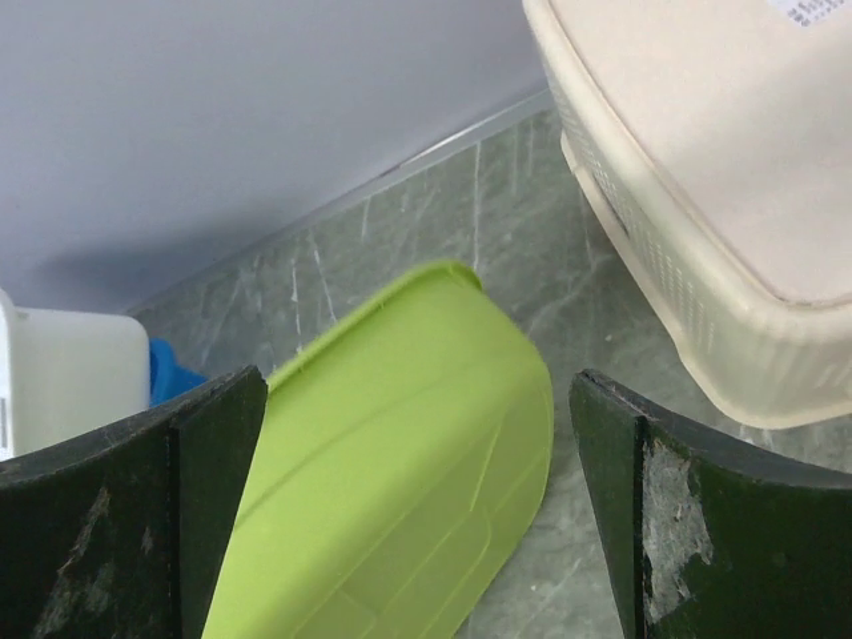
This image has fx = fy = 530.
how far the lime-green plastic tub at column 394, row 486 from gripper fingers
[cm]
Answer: 10 cm
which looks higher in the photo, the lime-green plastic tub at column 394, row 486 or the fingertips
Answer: the fingertips
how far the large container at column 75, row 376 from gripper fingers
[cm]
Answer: 43 cm
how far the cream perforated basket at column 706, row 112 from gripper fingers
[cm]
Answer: 24 cm
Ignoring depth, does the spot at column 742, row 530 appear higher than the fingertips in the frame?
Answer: no
